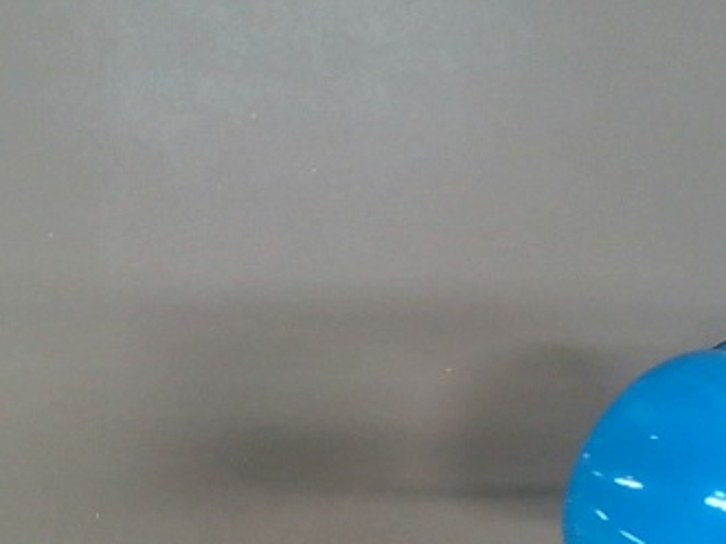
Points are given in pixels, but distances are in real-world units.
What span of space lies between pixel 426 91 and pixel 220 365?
0.214 meters

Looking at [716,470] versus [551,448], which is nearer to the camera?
[716,470]

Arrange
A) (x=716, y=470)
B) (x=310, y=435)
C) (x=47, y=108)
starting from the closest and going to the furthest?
(x=716, y=470) → (x=47, y=108) → (x=310, y=435)

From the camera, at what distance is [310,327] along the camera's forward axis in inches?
21.42

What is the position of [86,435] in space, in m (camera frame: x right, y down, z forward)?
(-0.183, 0.108, 0.545)

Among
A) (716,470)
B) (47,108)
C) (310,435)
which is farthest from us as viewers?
(310,435)

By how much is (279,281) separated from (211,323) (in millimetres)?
51

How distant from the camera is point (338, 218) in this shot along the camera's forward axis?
0.536 m

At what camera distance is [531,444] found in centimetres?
56.3

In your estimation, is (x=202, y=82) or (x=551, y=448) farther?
(x=551, y=448)

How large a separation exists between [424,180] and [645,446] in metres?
0.250

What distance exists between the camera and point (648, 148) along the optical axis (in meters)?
0.541

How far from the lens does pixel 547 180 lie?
0.540 metres

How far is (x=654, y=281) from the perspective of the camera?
1.812 feet

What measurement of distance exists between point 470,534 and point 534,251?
195mm

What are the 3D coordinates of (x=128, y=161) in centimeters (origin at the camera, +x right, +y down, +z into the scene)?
(-14.5, -6.8, 52.4)

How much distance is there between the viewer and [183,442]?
550 mm

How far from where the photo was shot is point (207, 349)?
0.542 metres

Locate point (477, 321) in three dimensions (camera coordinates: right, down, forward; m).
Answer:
(0.072, 0.032, 0.549)

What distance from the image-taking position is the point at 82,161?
1.714 feet

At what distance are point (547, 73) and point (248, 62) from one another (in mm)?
180

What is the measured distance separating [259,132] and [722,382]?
304 millimetres
